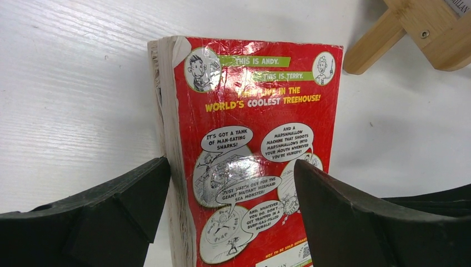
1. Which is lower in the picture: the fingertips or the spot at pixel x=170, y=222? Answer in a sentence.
The spot at pixel x=170, y=222 is lower in the picture.
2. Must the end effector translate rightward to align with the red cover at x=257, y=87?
yes
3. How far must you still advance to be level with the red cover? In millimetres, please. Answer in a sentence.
The approach-axis offset between the TCP and the red cover is 31 mm.
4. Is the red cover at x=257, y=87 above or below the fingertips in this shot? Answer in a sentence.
The red cover at x=257, y=87 appears above the fingertips in the shot.
